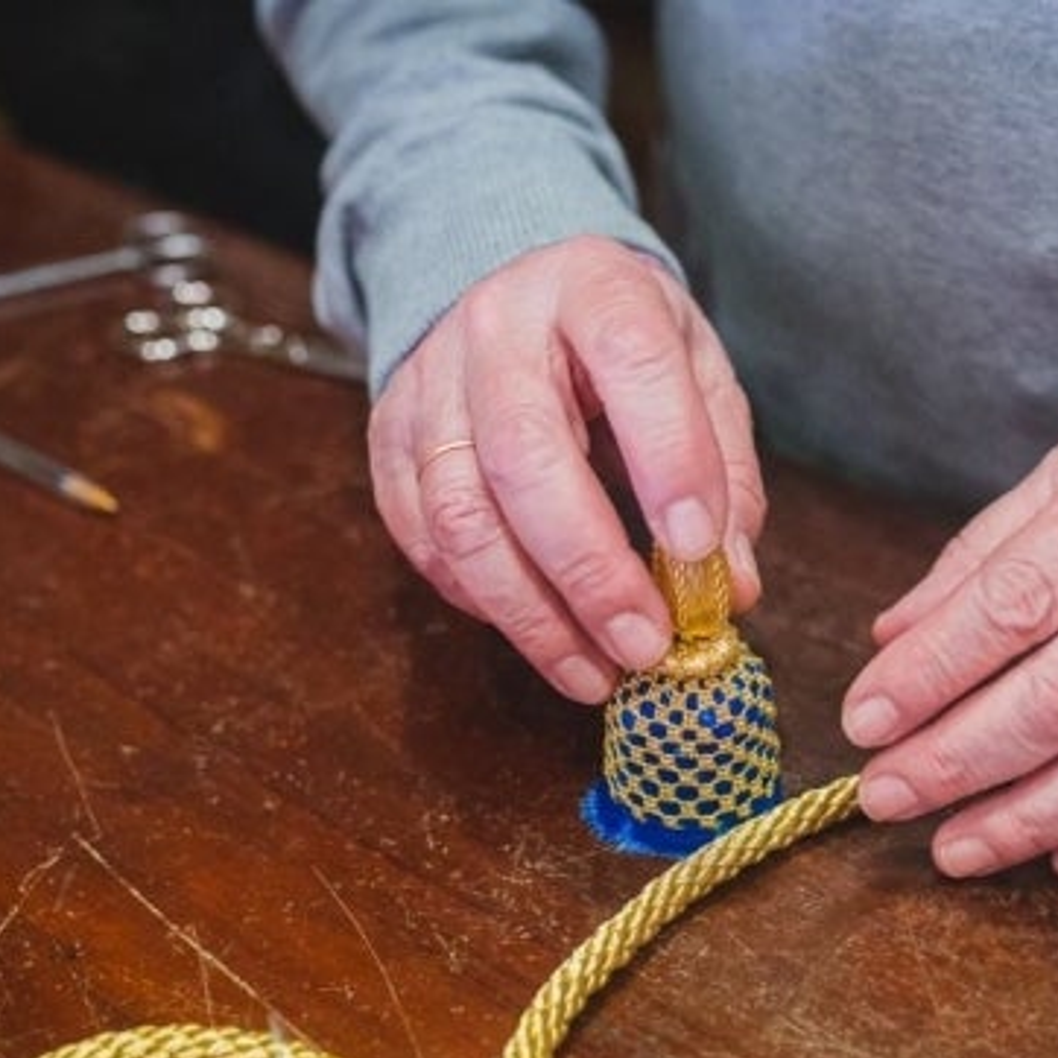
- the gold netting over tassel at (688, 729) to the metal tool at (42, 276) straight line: 43 centimetres
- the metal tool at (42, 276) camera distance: 82 centimetres
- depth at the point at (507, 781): 57 centimetres
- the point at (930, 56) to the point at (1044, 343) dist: 10 centimetres
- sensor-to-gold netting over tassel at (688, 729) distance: 53 centimetres
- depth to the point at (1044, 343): 67 centimetres
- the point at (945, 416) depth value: 71 centimetres
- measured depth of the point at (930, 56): 63 centimetres
